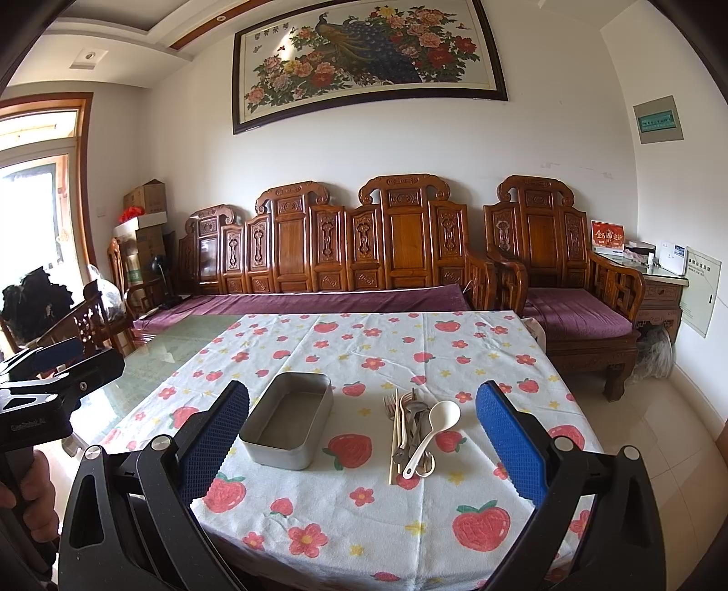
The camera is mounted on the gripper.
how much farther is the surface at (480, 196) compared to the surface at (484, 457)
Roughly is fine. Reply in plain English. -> 1.1 m behind.
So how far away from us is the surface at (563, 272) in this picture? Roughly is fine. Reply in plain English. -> The depth is 1.3 m.
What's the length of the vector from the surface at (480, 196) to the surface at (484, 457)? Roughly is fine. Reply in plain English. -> ~1.5 m
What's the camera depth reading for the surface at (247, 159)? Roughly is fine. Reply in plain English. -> Depth: 1.6 m.
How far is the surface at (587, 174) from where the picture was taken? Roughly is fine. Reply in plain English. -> Maybe 1.2 m.
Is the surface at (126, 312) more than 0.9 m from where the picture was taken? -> Yes.
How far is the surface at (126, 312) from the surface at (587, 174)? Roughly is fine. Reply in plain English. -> Roughly 3.2 m in a straight line.
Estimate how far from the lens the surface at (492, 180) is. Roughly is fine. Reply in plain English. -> Estimated at 1.4 m.
